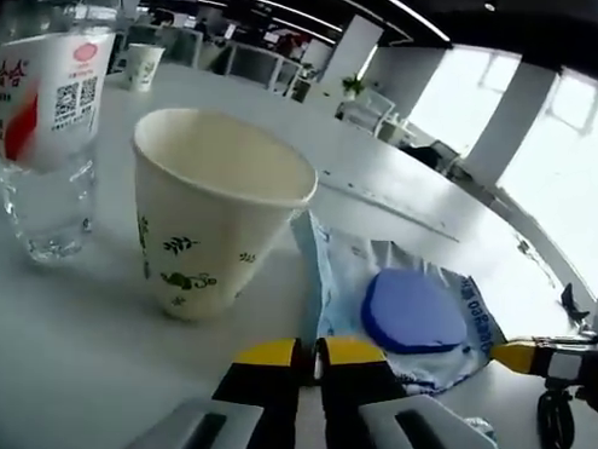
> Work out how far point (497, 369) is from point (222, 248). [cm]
26.3 cm
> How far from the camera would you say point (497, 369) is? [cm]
15.9 cm
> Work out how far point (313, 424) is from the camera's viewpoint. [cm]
9.1 cm
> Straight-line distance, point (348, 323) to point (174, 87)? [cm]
51.0 cm
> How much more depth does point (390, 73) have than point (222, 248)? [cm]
454.4 cm
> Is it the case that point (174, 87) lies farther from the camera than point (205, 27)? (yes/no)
no
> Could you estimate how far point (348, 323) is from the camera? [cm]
14.5 cm
